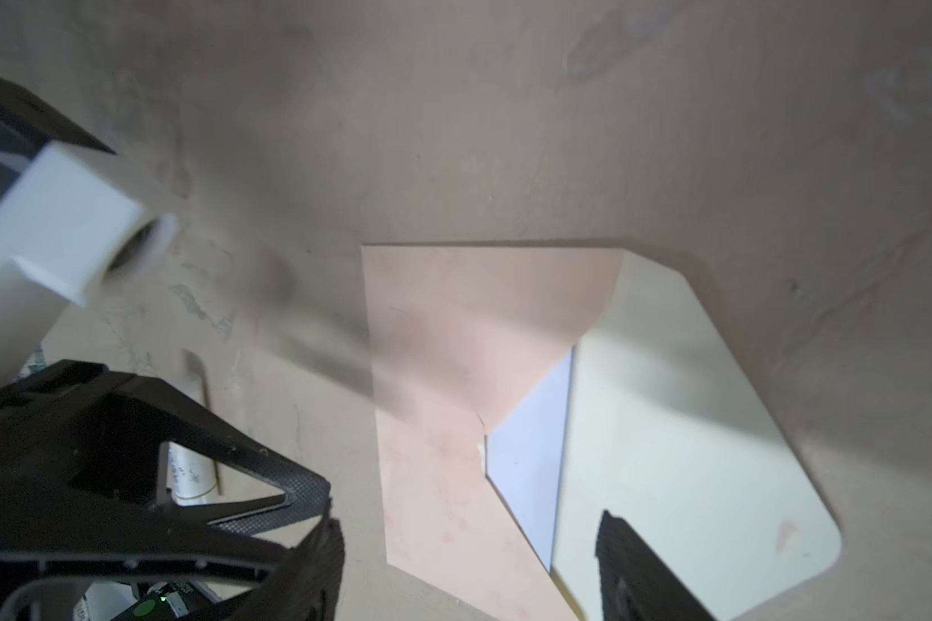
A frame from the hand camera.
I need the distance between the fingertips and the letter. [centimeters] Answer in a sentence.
The gap from the gripper tips to the letter is around 6.6 centimeters.
